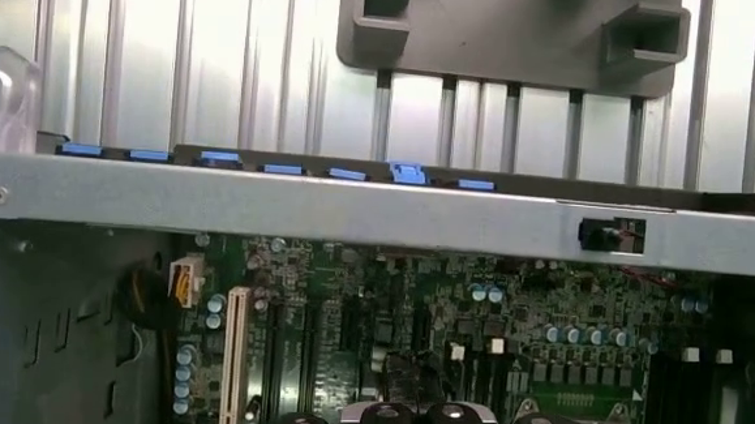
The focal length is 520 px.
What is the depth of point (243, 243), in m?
0.286
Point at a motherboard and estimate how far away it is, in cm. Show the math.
Pixel: (294, 324)
Edges: (179, 342), (704, 332)
Apparent size = √((704 - 179)² + (342 - 332)²) = 525 px
Actual size ≈ 30.6 cm
Distance = focal length · actual size / apparent size = 520 · 30.6 / 525 = 30.3 cm
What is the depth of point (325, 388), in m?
0.290
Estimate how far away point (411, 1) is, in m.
0.303
